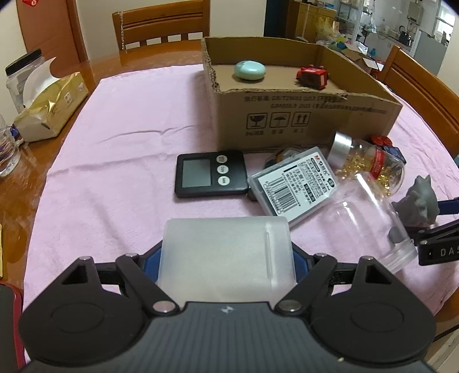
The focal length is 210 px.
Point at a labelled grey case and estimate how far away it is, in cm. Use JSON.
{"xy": [295, 186], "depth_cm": 18.2}
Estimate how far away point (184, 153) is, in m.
0.226
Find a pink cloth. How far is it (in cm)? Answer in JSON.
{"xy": [120, 138], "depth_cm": 24.2}
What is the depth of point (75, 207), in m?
0.181
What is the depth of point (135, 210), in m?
0.184
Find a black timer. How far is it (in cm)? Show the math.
Pixel: (211, 174)
Opposite edges: (175, 176), (246, 172)
Size in the image = sqrt((246 - 175)^2 + (176 - 172)^2) = 71 px
Real size: about 6.9 cm
Distance = focal length * real size / size in the image = 210 * 6.9 / 71 = 20.4 cm
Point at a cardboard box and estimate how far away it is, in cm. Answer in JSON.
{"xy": [301, 115], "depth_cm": 19.6}
